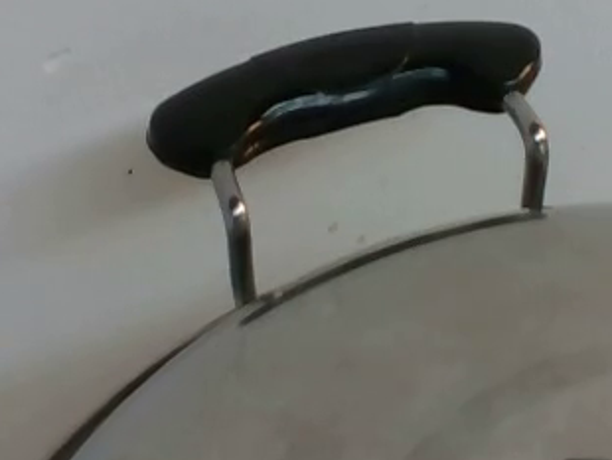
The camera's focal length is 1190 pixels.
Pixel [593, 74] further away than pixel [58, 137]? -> yes
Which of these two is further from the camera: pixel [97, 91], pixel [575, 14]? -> pixel [575, 14]
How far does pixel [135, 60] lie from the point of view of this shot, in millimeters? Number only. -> 277
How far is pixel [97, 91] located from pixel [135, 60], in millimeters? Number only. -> 11
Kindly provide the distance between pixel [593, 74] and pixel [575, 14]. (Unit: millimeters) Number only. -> 24
